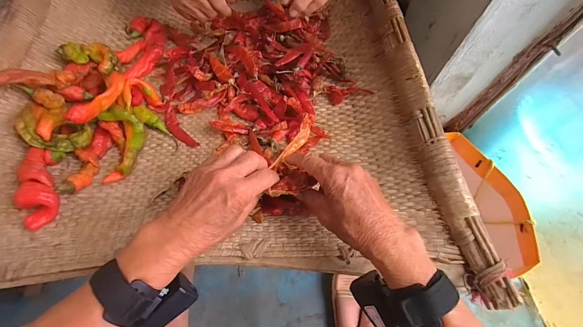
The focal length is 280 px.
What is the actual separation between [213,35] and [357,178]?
41.0 cm

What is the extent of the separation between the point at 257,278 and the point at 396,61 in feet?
1.86

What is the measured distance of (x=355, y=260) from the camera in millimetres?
334

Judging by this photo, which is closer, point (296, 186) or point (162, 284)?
point (162, 284)

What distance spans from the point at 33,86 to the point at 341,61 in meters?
0.46

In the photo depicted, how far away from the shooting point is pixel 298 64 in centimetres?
46.6

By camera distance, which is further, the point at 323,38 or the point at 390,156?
the point at 323,38

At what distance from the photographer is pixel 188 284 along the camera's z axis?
29.2 cm

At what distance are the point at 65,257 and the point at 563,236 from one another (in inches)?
36.70

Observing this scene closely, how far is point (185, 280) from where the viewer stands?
0.29 meters

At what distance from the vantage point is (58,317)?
215 mm

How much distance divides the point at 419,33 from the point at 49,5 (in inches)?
31.37

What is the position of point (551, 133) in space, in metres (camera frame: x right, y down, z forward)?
(0.612, -0.071, 0.665)

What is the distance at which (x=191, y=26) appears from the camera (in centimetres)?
55.4

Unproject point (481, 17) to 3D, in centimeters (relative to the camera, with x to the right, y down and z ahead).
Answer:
(38.2, -29.4, 56.8)

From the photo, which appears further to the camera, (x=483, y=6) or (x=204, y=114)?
(x=483, y=6)

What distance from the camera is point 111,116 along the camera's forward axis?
404mm

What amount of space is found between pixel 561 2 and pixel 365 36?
422 millimetres

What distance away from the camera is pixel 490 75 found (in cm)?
74.5

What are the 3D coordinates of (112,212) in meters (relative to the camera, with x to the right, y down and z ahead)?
(-0.223, 0.061, 0.352)

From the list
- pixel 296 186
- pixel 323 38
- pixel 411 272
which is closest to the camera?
pixel 411 272

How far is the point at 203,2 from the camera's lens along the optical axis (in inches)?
16.92

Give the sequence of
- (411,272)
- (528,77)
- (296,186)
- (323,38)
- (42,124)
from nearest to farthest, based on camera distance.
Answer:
(411,272), (296,186), (42,124), (323,38), (528,77)
